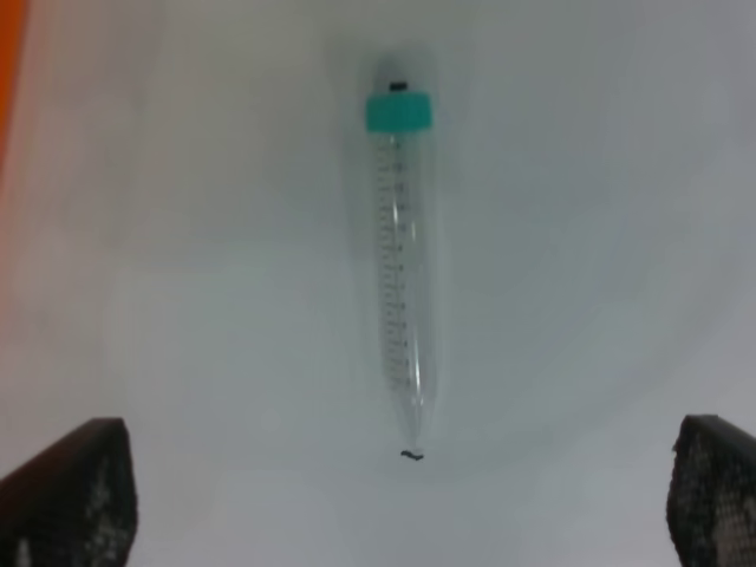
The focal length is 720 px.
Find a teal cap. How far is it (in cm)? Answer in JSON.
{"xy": [399, 111], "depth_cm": 23.0}
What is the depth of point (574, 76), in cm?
23.8
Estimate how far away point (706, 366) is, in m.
0.25
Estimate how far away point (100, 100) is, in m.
0.24
